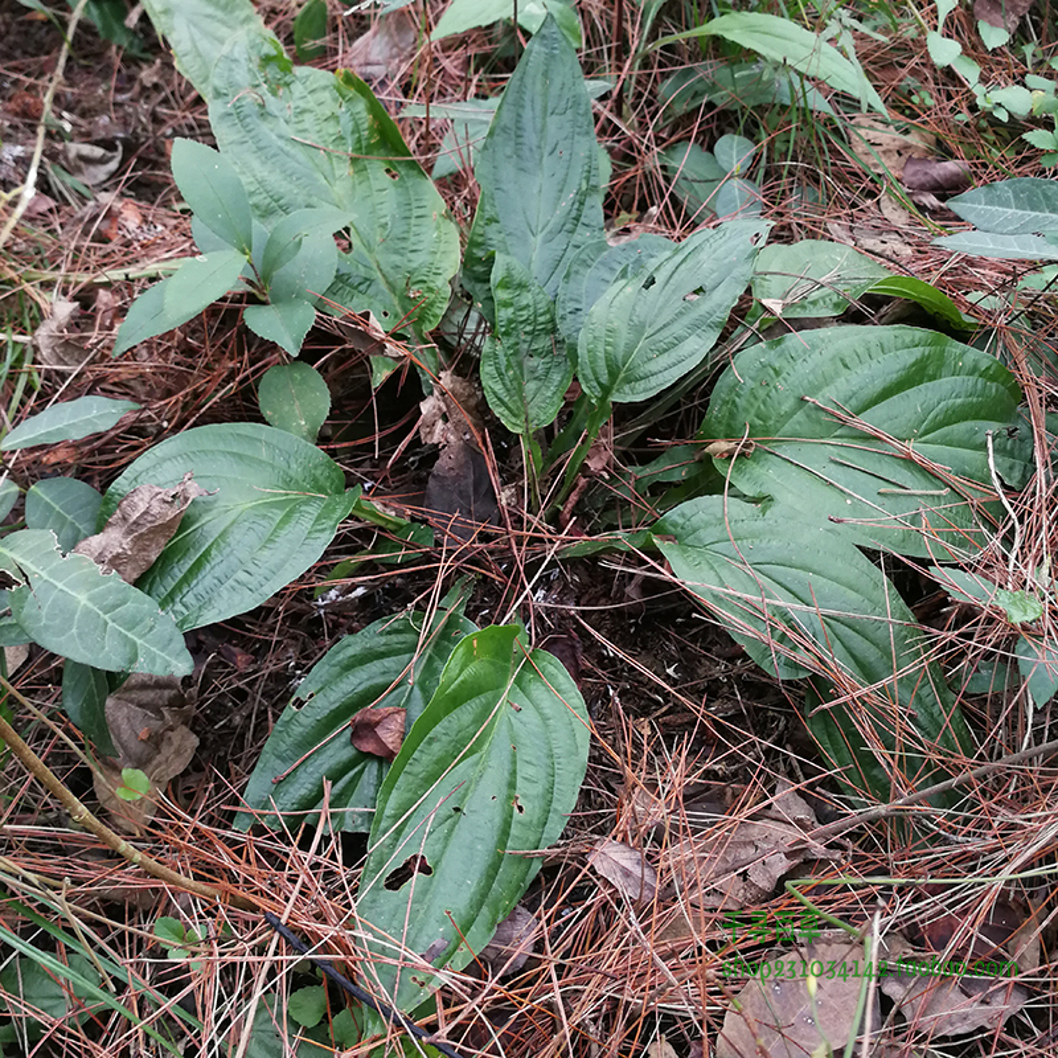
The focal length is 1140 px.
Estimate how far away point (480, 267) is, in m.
0.534
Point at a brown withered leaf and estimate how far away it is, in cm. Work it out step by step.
Pixel: (745, 854)
Endpoints: (676, 884), (816, 824)
Size in the image = √((816 − 676)² + (884 − 824)²) = 152 px
Physical size ≈ 6.1 cm
Distance from the camera = focal length × physical size ÷ size in the image = 1140 × 6.1 ÷ 152 = 45.8 cm
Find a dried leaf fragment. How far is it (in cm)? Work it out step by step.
Pixel: (140, 528)
Endpoints: (98, 565), (193, 482)
Size in the image = √((193 − 98)² + (565 − 482)²) = 126 px
Physical size ≈ 5.2 cm
Distance from the camera = focal length × physical size ÷ size in the image = 1140 × 5.2 ÷ 126 = 47.0 cm
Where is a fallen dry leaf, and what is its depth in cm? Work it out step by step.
Pixel: (144, 742)
Endpoints: (122, 827), (163, 676)
Size in the image = √((163 − 122)² + (827 − 676)²) = 156 px
Physical size ≈ 6.7 cm
Distance from the camera = focal length × physical size ÷ size in the image = 1140 × 6.7 ÷ 156 = 49.0 cm
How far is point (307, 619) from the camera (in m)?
0.529
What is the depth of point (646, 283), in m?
0.498
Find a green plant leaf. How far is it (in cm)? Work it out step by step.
Pixel: (468, 810)
Endpoints: (392, 1003), (534, 651)
Size in the image = √((534 − 392)² + (1003 − 651)²) = 380 px
Physical size ≈ 14.8 cm
Distance from the camera = focal length × physical size ÷ size in the image = 1140 × 14.8 ÷ 380 = 44.4 cm
